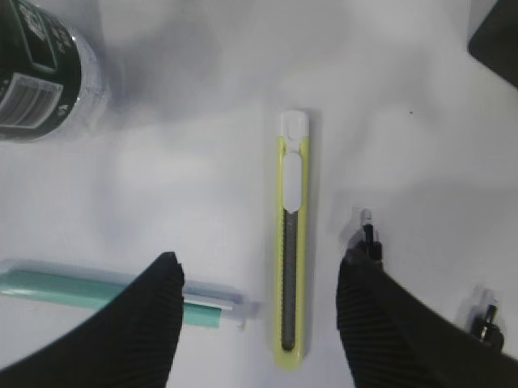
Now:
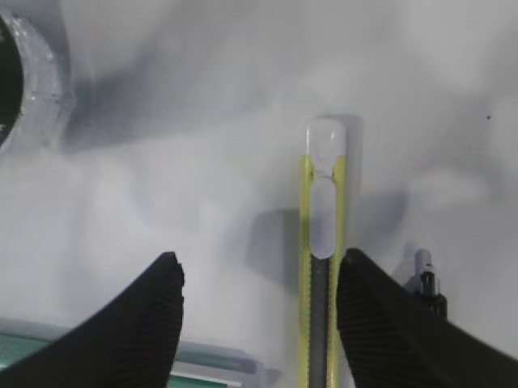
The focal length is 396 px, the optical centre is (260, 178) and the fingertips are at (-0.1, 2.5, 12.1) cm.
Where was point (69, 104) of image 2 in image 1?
[105, 96]
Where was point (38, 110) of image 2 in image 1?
[86, 100]
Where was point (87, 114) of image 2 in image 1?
[119, 104]
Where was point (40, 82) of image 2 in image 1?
[88, 78]
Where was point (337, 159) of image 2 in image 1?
[303, 139]
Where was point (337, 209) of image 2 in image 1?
[303, 176]
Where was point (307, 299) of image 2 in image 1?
[281, 244]
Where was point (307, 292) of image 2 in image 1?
[281, 238]
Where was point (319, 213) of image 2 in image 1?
[289, 178]
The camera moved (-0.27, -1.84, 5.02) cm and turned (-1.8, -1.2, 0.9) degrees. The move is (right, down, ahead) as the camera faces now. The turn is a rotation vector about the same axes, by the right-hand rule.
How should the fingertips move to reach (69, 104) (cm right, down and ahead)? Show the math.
Match in image 1: (105, 96)
Lens distortion: small
With the camera's turn undone = (105, 96) rotated by (1.8, 1.2, -0.9) degrees = (112, 86)
Parallax in x = 112 - 69 = 43 px
Pixels from centre = 112 - 260 = -148 px
Depth = (focal length × move right - pixels from centre × move ahead) / parallax = (396 × (-0.27) - (-148) × 5.02) / 43 = (-106.92 - (-742.96)) / 43 = 636.04 / 43 = 14.8 cm
Right of the camera = (x - centre x) × depth / focal length = (69 - 260) × 14.8 / 396 = -7.1 cm
Down from the camera = (y - centre y) × depth / focal length = (104 - 178) × 14.8 / 396 = -2.8 cm
From the fingertips = (right, down, depth) - fingertips = (-7.1, -2.8, 14.8) - (-0.1, 2.5, 12.1) = (-7.0, -5.3, 2.7) cm
Between the fingers? no
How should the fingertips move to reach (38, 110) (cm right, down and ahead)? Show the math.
Match in image 1: (86, 100)
Lens distortion: small
With the camera's turn undone = (86, 100) rotated by (1.8, 1.2, -0.9) degrees = (93, 90)
Parallax in x = 93 - 38 = 55 px
Pixels from centre = 93 - 260 = -167 px
Depth = (focal length × move right - pixels from centre × move ahead) / parallax = (396 × (-0.27) - (-167) × 5.02) / 55 = (-106.92 - (-838.34)) / 55 = 731.42 / 55 = 13.3 cm
Right of the camera = (x - centre x) × depth / focal length = (38 - 260) × 13.3 / 396 = -7.5 cm
Down from the camera = (y - centre y) × depth / focal length = (110 - 178) × 13.3 / 396 = -2.3 cm
From the fingertips = (right, down, depth) - fingertips = (-7.5, -2.3, 13.3) - (-0.1, 2.5, 12.1) = (-7.4, -4.8, 1.2) cm
Between the fingers? no
